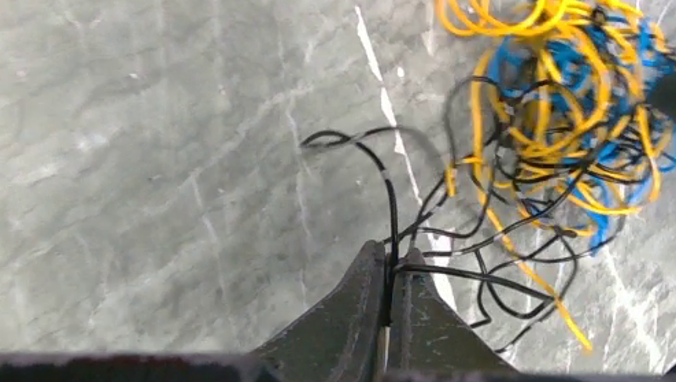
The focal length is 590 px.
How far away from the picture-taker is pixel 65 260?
16.5cm

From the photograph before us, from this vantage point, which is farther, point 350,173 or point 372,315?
point 350,173

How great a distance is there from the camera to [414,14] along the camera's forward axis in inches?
7.74

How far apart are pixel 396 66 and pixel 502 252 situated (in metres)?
0.09

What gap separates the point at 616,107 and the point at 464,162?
59 mm

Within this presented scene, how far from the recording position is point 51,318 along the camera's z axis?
16.6 cm

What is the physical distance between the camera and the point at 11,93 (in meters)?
0.15

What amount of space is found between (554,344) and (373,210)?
4.35 inches

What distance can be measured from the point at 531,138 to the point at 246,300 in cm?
11.4

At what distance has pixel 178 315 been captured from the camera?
0.18 metres

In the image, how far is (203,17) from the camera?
0.17 metres

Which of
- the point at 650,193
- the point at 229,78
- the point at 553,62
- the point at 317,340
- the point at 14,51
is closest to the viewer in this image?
the point at 317,340

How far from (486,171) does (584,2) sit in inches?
3.18

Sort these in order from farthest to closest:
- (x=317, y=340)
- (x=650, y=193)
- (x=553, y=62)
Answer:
(x=650, y=193) > (x=553, y=62) > (x=317, y=340)

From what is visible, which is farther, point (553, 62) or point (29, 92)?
point (553, 62)

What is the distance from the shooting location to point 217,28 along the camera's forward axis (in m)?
0.17

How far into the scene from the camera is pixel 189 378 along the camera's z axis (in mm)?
35

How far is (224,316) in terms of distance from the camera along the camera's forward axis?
0.18 metres

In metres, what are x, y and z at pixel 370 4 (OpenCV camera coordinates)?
(0.011, -0.060, 0.190)

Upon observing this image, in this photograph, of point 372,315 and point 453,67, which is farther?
point 453,67

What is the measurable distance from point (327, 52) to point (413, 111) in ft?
0.12

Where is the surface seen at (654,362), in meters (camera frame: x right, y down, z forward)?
(0.159, 0.086, 0.278)

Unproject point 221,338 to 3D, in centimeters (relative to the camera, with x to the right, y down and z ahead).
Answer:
(-3.4, 4.5, 18.5)
